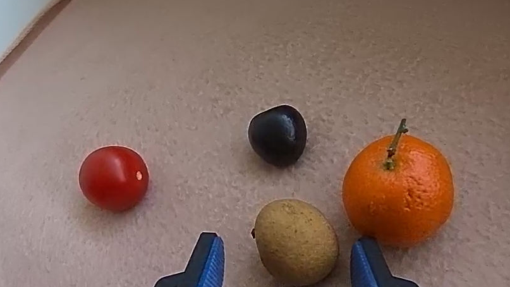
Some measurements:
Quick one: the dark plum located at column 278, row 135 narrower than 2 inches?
Yes.

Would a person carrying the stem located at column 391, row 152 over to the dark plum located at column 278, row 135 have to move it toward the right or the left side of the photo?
Left.

